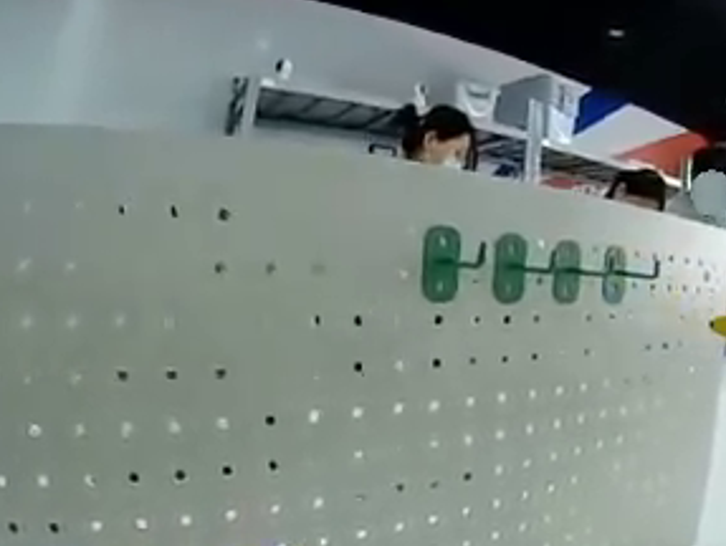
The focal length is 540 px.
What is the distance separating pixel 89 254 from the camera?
9.30 inches

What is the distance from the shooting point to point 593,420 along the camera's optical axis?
0.372 metres

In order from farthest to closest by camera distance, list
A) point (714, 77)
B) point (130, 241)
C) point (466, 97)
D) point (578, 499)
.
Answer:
point (714, 77) > point (466, 97) > point (578, 499) > point (130, 241)

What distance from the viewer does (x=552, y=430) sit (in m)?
0.354

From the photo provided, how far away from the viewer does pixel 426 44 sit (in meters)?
3.087

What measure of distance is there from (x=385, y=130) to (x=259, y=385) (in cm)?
271.4

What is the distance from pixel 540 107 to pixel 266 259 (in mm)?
2832

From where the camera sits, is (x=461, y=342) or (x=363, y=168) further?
(x=461, y=342)

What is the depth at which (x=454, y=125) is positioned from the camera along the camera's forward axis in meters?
1.637

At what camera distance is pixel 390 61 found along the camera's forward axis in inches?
118.27

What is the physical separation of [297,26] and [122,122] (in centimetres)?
107.4

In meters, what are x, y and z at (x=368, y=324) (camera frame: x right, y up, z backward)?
(0.003, -0.028, -0.295)

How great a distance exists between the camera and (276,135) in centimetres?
271.6

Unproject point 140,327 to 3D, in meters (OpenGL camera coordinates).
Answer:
(-0.112, -0.024, -0.248)

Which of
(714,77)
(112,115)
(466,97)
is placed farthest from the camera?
(714,77)

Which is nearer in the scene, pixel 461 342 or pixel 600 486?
pixel 461 342

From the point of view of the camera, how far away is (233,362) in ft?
0.875

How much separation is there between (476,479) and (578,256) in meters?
0.171

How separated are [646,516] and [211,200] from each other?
449mm

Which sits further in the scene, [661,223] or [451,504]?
[661,223]

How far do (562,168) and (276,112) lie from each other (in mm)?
1911

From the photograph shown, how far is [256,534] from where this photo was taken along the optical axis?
0.887ft

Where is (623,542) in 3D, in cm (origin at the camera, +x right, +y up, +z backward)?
(22.2, -24.7, -39.8)
